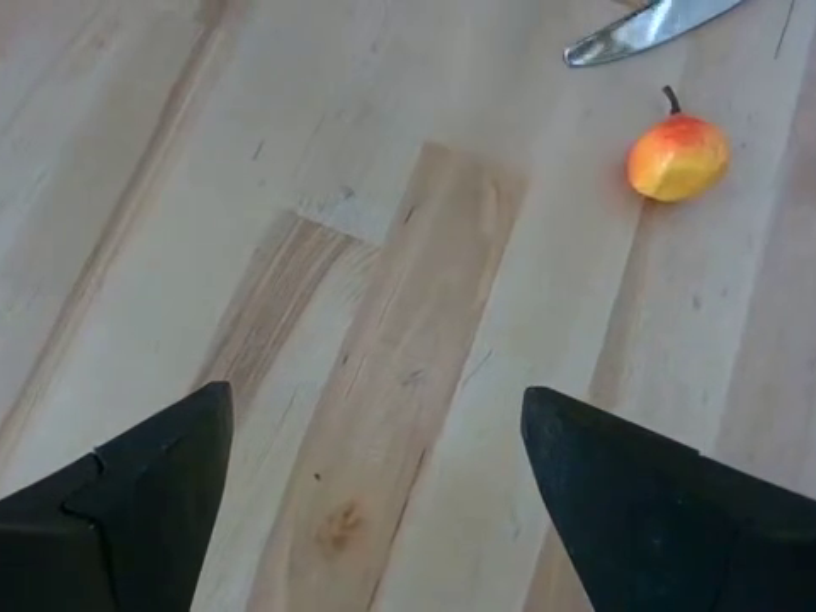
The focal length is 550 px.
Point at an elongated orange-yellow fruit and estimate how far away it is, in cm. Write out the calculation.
Position in the image: (677, 160)
Opposite edges: (643, 134), (723, 176)
Apparent span = √((723 - 643)² + (176 - 134)²) = 90 px
Real span ≈ 3.0 cm
Depth = focal length × real span / apparent span = 550 × 3.0 / 90 = 18.3 cm
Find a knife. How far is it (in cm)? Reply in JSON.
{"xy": [648, 31], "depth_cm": 22.6}
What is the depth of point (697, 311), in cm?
20.0
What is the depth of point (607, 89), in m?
0.221
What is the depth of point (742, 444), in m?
0.189
